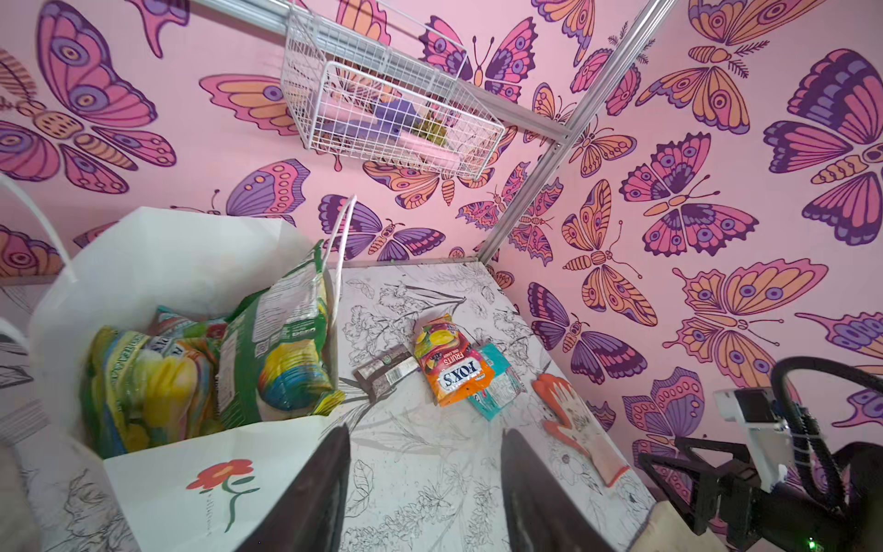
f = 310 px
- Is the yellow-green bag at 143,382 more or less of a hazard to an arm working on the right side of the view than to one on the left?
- less
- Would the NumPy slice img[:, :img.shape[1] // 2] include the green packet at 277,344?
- yes
